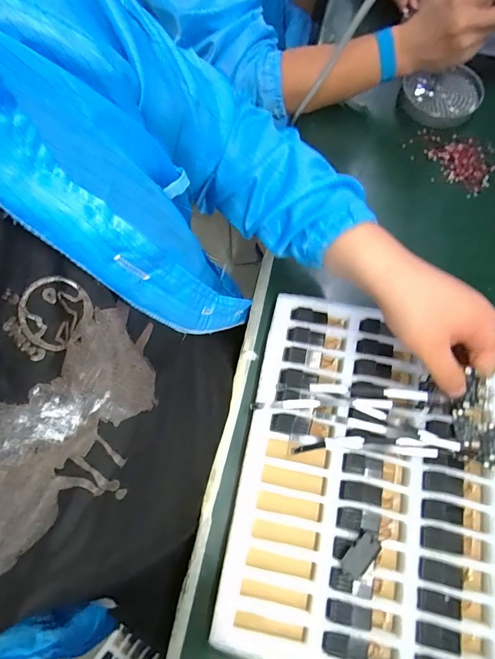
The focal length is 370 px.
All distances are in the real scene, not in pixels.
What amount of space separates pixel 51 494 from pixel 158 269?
0.498 ft

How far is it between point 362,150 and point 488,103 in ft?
0.666

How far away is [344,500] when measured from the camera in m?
0.363

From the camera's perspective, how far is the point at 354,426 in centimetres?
38.1

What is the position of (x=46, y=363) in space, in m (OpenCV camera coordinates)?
(-0.102, 0.017, 0.186)

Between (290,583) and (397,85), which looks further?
(397,85)

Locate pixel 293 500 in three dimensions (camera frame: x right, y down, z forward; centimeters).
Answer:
(4.6, 16.9, 36.6)

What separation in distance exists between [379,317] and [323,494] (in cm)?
20.0

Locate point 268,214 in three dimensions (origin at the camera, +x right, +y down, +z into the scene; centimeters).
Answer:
(2.0, -10.9, 34.7)

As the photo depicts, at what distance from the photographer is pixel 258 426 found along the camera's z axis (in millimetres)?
384

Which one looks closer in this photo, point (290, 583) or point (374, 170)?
point (290, 583)

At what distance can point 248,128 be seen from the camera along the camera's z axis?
1.156 feet

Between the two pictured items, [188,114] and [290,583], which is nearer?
[188,114]

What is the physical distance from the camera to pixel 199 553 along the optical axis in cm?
37.2

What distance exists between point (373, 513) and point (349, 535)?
30 mm

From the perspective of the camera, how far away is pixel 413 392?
0.349m

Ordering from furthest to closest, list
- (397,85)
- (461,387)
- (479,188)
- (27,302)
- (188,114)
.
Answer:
(397,85), (479,188), (461,387), (188,114), (27,302)

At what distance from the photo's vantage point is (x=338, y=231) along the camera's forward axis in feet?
1.063

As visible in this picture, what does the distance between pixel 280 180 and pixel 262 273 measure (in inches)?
5.60

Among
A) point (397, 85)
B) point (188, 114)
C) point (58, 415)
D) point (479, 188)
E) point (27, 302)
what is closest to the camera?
point (27, 302)

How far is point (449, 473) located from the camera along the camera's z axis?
0.370 meters

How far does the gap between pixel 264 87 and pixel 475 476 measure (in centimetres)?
54.8

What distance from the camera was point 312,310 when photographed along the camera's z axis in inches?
16.87
